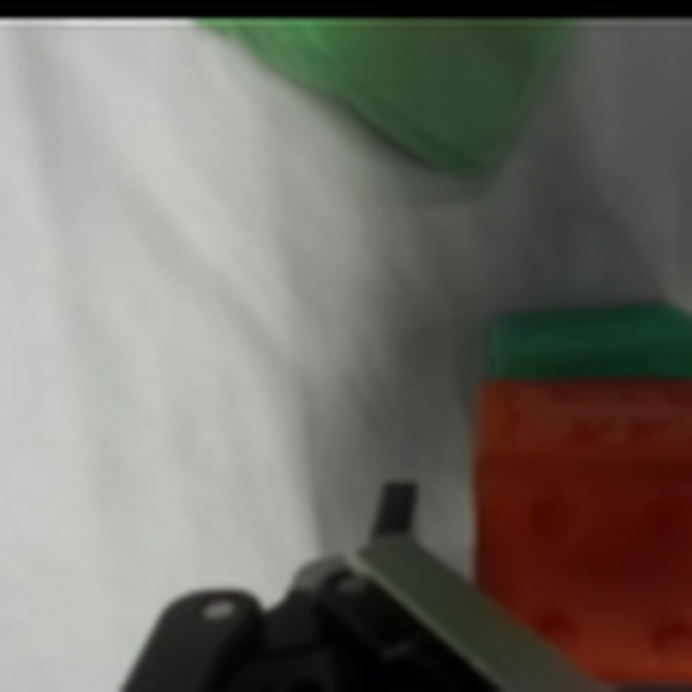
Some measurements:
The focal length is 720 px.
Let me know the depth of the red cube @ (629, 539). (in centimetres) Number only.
11.7
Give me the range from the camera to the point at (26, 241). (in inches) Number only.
9.5
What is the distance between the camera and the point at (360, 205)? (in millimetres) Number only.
222
